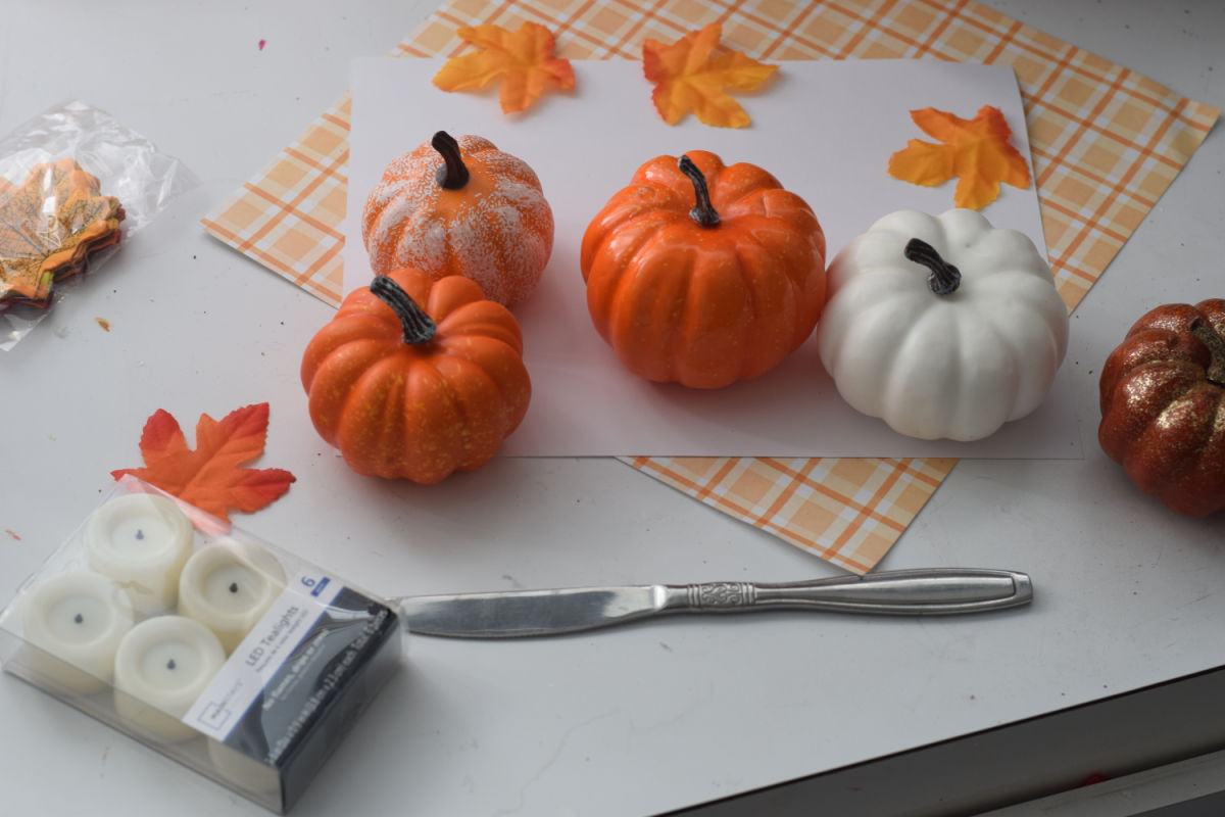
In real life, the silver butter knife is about 22.3 cm long.
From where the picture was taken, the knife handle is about 63.9 cm away.
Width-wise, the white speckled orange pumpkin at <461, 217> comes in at 7.1 cm.
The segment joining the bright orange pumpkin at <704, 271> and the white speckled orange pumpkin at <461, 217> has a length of 9.6 cm.
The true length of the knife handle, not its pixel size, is 13.1 cm.
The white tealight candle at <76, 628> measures 4.0 cm across.
